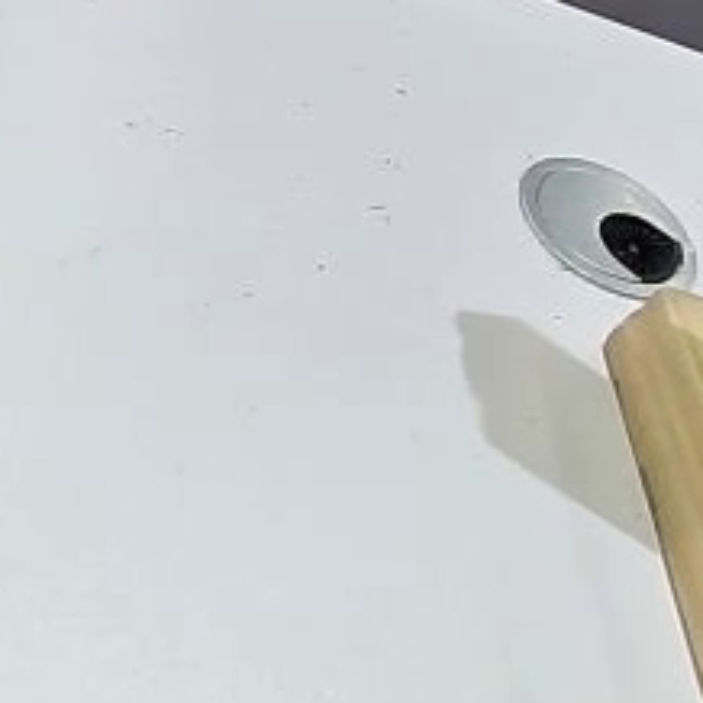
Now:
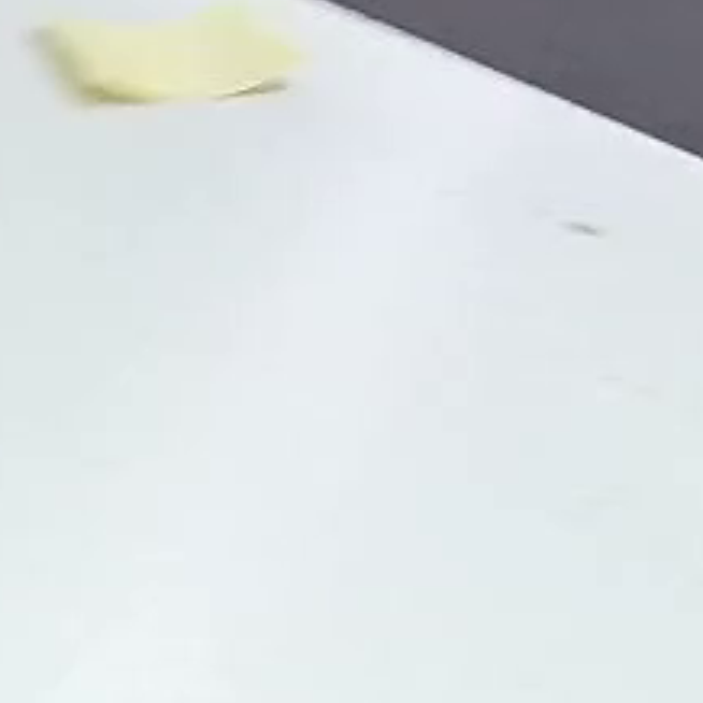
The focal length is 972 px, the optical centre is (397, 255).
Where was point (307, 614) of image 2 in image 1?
out of view
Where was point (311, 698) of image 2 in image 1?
out of view
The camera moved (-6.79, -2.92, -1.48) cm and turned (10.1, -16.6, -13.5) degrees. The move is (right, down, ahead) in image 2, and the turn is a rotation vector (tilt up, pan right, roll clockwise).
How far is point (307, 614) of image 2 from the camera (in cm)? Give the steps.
In image 1: out of view, so can't triangulate
Depth by eye ~ 19.0 cm
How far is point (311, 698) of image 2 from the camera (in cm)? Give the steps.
In image 1: out of view, so can't triangulate
Depth by eye ~ 17.7 cm
